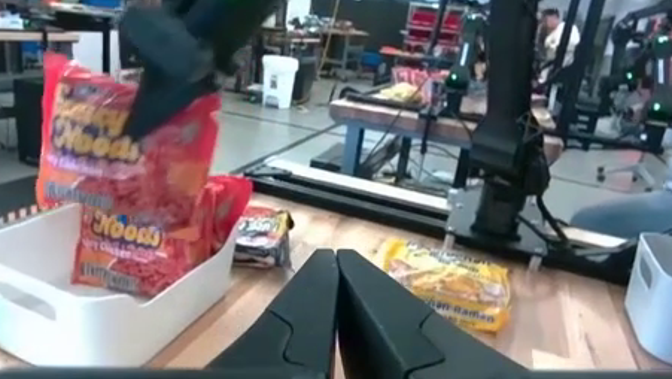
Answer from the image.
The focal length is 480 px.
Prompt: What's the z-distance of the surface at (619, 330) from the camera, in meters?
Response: 0.515

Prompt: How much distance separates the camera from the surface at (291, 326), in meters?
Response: 0.069

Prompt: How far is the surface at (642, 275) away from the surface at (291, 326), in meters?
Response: 0.551

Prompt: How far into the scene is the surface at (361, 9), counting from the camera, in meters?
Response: 5.273

